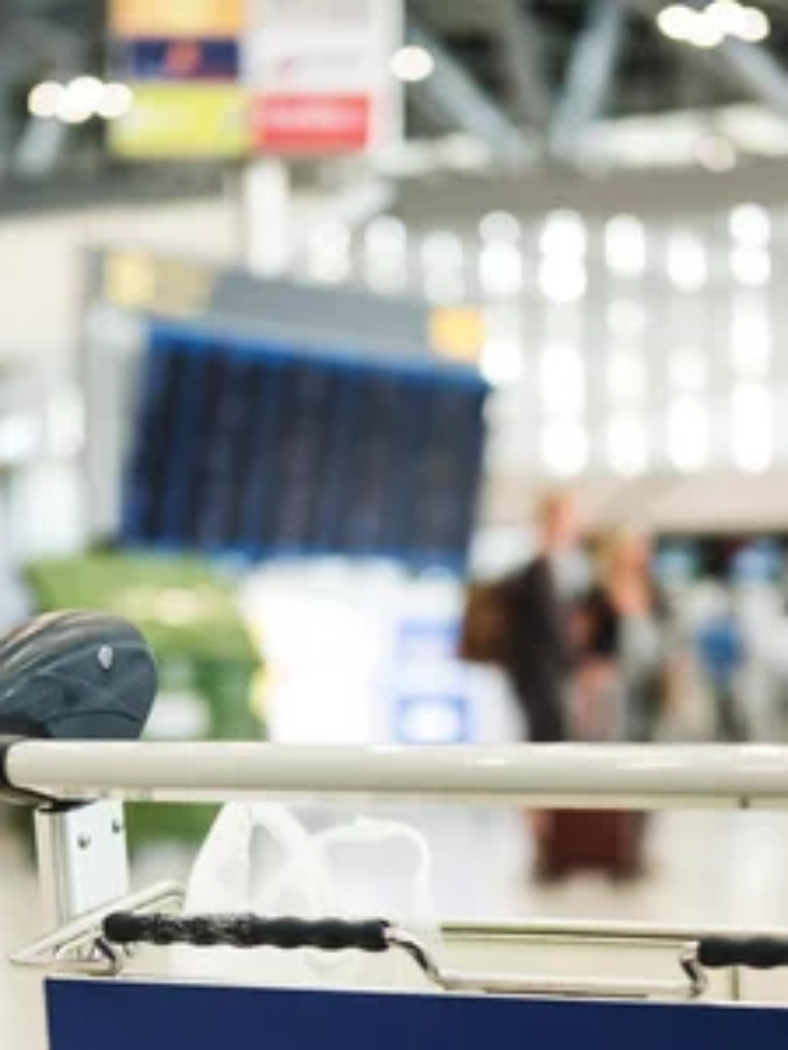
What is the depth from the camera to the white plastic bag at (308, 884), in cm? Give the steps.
Edge pixels: (181, 905), (437, 915)
Physical size across the view ≈ 24.6 cm
Apparent size = sqrt((437 - 181)^2 + (915 - 905)^2) = 256 px
Focal length ≈ 2430 px
Distance = focal length * physical size / apparent size = 2430 * 24.6 / 256 = 233.5 cm
